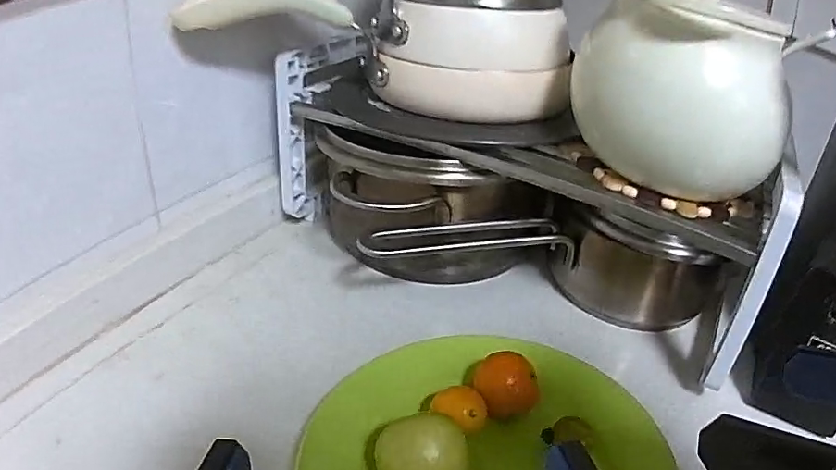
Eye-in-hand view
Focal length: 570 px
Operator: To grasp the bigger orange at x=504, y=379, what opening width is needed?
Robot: 35 mm
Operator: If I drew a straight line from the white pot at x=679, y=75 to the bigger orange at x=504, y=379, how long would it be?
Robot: 208 mm
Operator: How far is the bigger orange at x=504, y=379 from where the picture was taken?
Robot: Approximately 334 mm.
